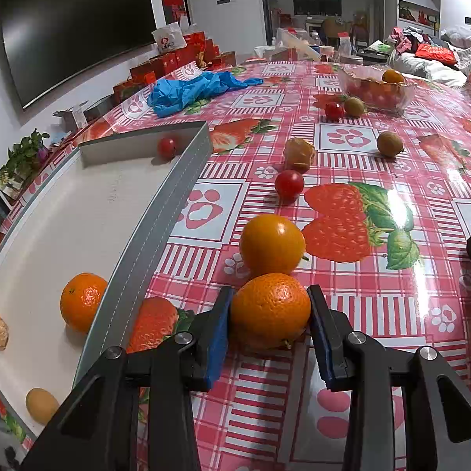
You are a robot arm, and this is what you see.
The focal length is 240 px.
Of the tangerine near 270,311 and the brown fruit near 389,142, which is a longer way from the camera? brown fruit
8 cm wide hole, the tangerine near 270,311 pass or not Yes.
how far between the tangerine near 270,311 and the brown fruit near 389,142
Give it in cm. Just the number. 19.5
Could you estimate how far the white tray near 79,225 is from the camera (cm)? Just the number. 18.0
